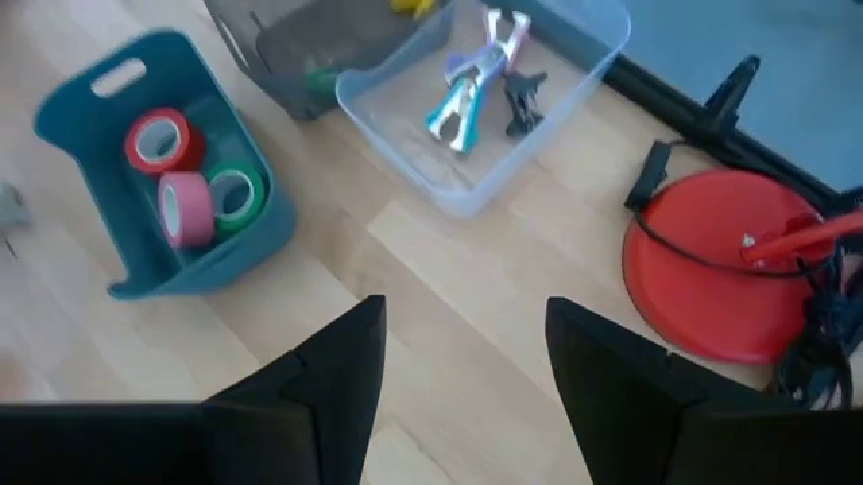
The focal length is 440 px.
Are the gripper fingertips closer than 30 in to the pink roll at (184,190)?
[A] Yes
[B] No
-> [A]
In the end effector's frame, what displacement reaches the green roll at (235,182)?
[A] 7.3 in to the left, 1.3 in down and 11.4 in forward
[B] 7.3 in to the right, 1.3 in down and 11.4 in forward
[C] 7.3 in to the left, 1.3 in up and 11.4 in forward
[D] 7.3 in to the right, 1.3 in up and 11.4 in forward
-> [A]
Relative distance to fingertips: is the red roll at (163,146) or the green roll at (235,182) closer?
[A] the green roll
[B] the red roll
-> [A]
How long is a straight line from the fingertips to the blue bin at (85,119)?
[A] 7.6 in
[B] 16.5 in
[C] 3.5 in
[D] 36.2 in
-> [B]
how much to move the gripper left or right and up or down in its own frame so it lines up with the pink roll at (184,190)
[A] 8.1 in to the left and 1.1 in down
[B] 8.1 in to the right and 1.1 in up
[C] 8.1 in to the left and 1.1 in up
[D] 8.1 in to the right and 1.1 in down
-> [A]
